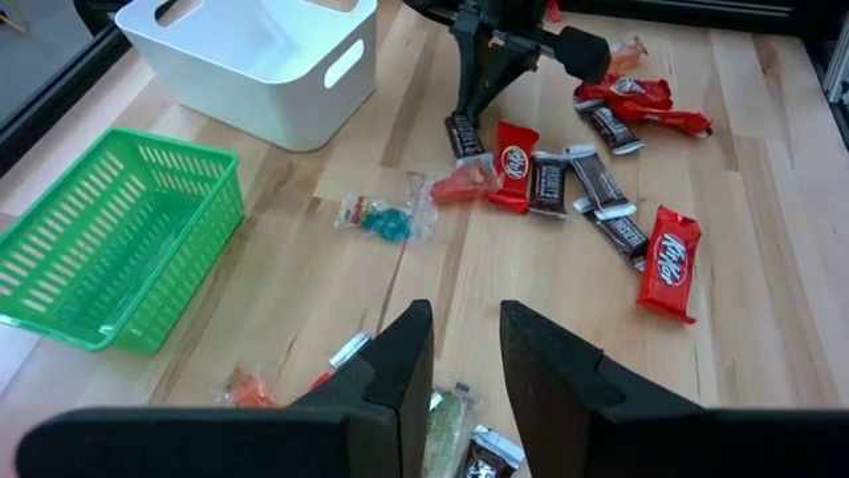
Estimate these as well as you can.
Operator: Tell me: which way should the gripper move sideways to avoid the red wrapper at (677,234), left or right?
(A) right
(B) left
Robot: (B) left
Operator: gripper needs to avoid the red candy at (620,88) — move left or right?
(A) left
(B) right
Robot: (A) left
Operator: To put the red wrapper at (677,234) at the red candy at (620,88), which way in the frame must it move? Choose up or down.
(A) up
(B) down
Robot: (A) up
Operator: Advancing 6 in: do the gripper fingertips stop short of the red wrapper at (677,234)?
(A) Yes
(B) No
Robot: (A) Yes
